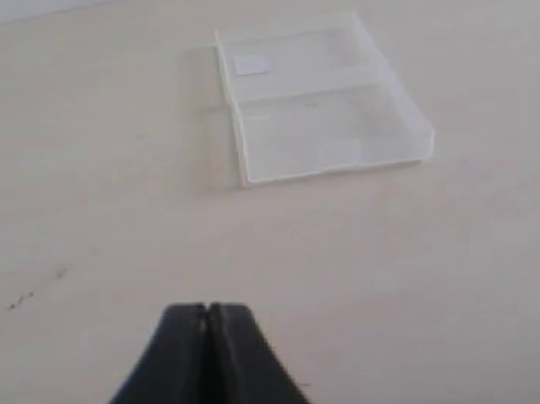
distance gripper fingertips→the case at (x=319, y=114)? Round it. Tell me briefly. Something like 15 inches.
